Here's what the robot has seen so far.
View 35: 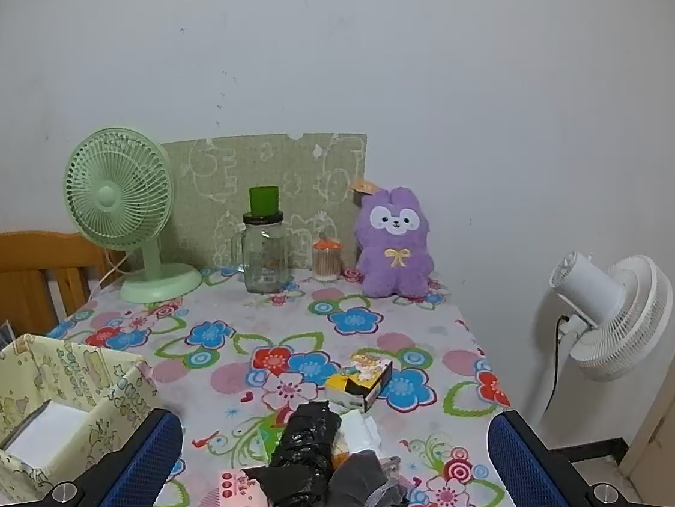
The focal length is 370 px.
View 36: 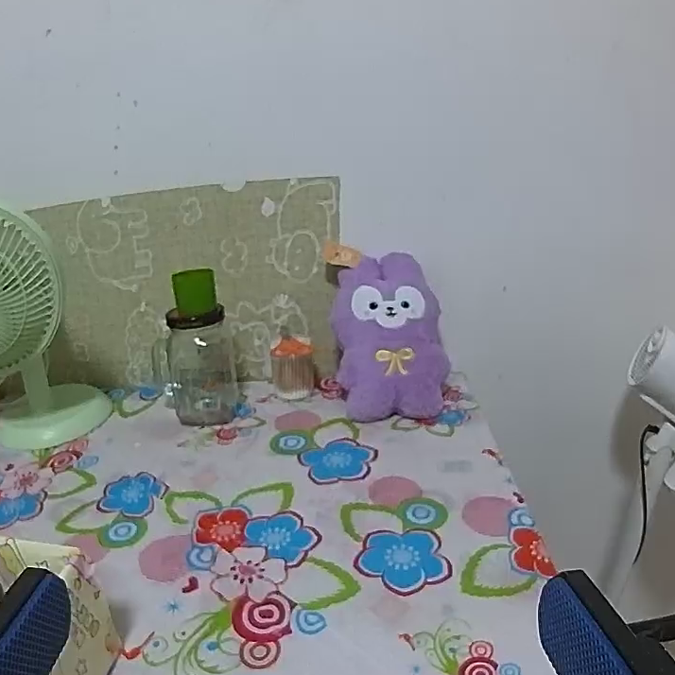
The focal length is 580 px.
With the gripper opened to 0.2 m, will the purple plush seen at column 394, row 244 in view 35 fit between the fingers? Yes
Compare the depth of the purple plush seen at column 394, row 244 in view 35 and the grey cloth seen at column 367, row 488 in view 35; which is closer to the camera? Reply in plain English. The grey cloth, I think.
